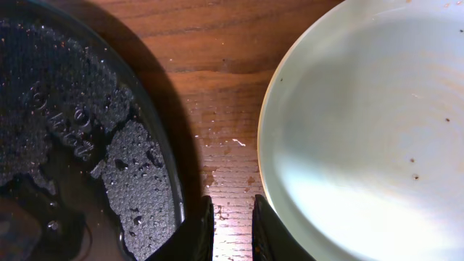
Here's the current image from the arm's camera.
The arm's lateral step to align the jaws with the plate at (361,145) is 8.3 cm to the right.
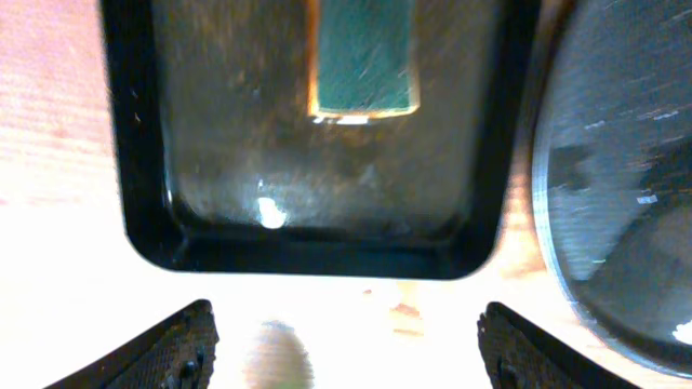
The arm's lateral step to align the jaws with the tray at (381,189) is 2.0 cm to the right.
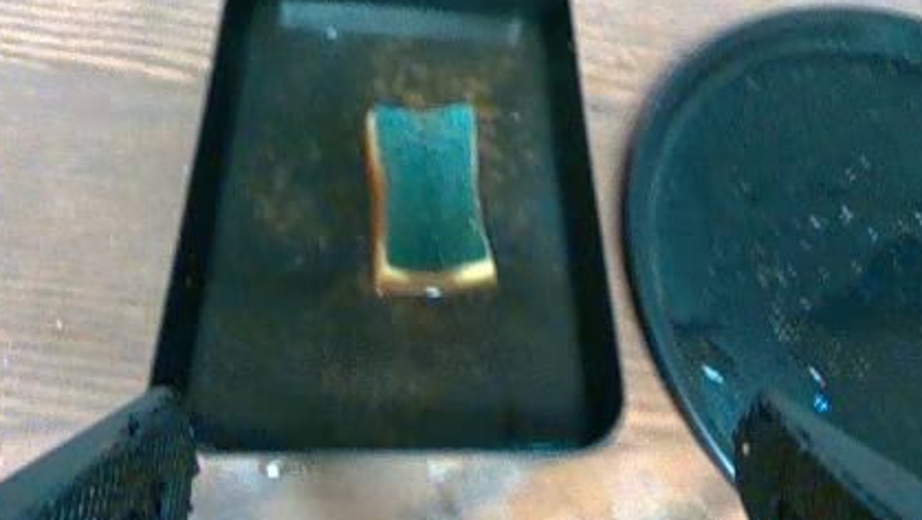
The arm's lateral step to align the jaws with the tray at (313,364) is 6.6 cm to the left.
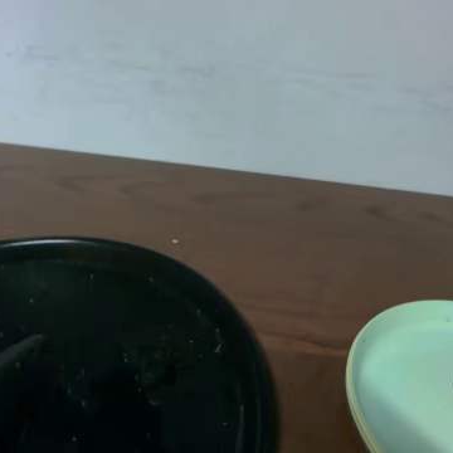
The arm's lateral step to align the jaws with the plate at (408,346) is 12.2 cm to the right.
